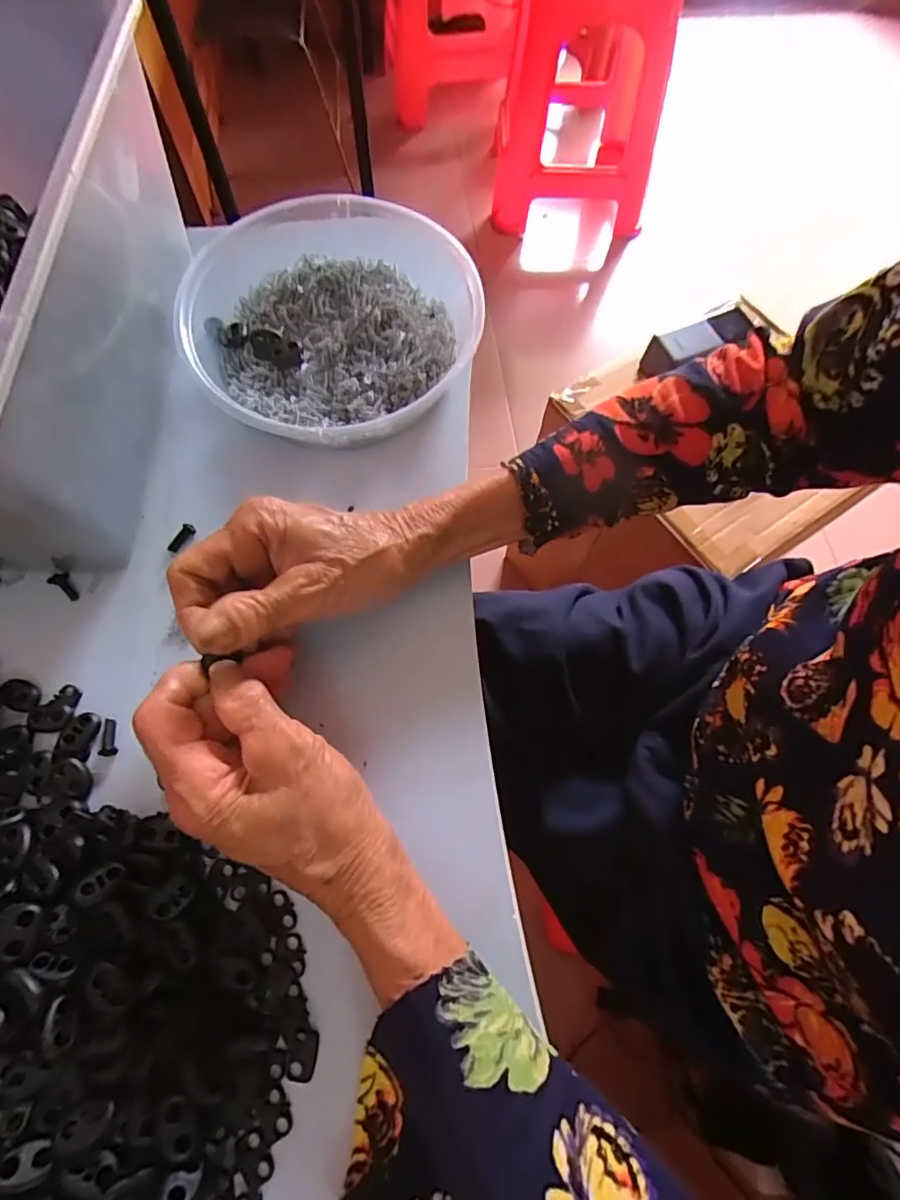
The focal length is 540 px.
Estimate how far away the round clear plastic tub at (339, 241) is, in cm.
35.2
